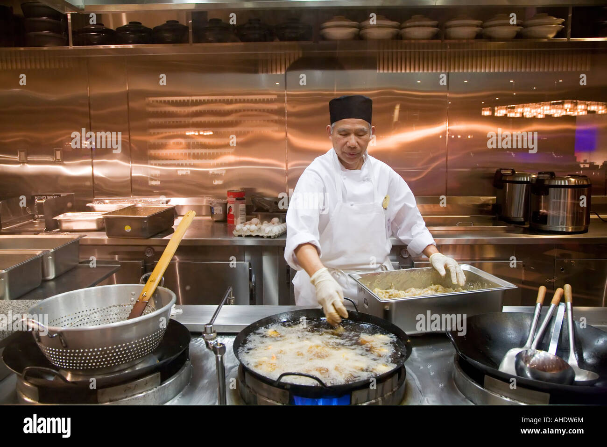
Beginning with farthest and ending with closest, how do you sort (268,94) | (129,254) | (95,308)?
(268,94) > (129,254) > (95,308)

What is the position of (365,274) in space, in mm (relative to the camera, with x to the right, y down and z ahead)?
(245, 199, 1873)

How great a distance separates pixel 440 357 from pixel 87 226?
3.08 meters

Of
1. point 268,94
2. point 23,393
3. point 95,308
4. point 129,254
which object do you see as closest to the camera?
point 23,393

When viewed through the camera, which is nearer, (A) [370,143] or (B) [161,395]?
(B) [161,395]

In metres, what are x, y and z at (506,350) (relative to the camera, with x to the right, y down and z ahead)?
(0.59, 0.37, 1.38)

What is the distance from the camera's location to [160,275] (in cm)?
131

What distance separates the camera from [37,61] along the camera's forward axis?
14.1 ft

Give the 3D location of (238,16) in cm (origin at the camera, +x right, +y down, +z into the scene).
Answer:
(-55, -176, 405)

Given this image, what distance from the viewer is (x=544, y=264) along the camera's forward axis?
11.7 feet

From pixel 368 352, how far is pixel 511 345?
0.43 metres

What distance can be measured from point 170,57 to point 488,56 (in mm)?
2790

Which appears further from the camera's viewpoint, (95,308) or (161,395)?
(95,308)

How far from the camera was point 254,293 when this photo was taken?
11.8 ft

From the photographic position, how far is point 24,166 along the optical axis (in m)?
4.41

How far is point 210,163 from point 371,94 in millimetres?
1578

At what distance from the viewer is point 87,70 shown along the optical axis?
4301mm

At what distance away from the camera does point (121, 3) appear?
7.32 ft

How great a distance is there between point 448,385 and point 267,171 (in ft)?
10.9

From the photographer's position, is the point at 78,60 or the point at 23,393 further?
the point at 78,60

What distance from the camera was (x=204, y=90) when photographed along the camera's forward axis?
4.29 m

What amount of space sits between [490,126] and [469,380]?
3.53 metres

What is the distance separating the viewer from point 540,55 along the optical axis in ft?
13.6
